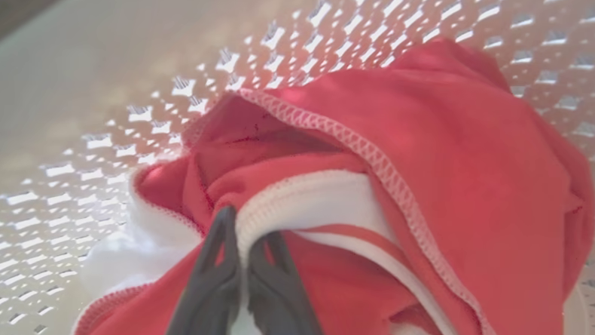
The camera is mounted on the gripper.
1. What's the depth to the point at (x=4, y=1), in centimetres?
~19.2 centimetres
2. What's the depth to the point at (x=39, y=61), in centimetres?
~19.2 centimetres
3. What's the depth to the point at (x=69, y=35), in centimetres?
~19.4 centimetres
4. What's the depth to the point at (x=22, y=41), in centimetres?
~19.2 centimetres
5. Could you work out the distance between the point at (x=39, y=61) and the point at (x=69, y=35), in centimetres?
~2.3 centimetres
